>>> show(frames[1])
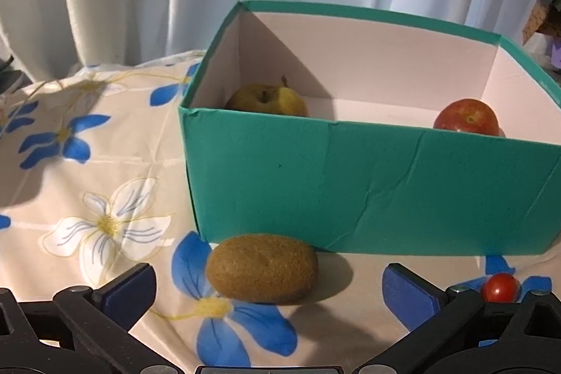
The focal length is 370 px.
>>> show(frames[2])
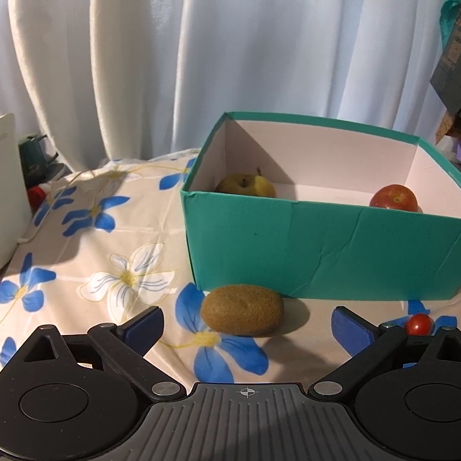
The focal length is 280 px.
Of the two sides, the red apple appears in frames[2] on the right.
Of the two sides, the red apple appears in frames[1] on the right.
